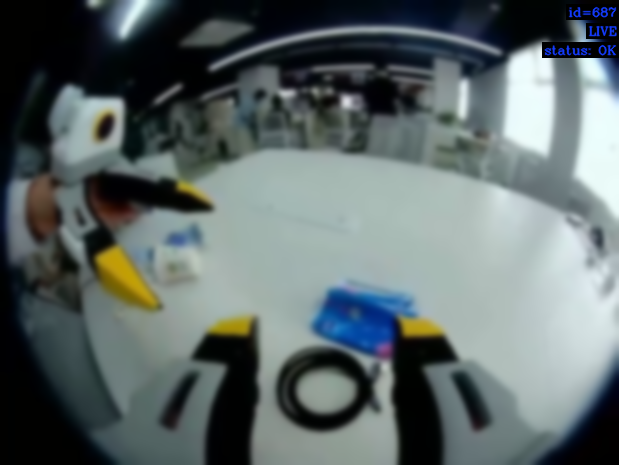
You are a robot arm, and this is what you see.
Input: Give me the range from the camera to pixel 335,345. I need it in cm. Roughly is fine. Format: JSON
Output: {"estimate_cm": 24}
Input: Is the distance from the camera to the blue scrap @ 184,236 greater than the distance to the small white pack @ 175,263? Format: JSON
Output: {"estimate": true}
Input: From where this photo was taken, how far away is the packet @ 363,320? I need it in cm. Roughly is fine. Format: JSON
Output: {"estimate_cm": 26}
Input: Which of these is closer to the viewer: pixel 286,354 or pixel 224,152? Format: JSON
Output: {"estimate": "pixel 286,354"}
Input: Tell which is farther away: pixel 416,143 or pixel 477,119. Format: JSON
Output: {"estimate": "pixel 477,119"}
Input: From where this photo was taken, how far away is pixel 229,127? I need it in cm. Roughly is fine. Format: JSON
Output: {"estimate_cm": 389}
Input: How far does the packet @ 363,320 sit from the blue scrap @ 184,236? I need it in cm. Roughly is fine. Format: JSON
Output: {"estimate_cm": 44}
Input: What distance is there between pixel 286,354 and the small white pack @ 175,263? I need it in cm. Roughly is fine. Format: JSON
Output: {"estimate_cm": 25}
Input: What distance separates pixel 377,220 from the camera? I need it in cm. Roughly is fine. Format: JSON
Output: {"estimate_cm": 48}
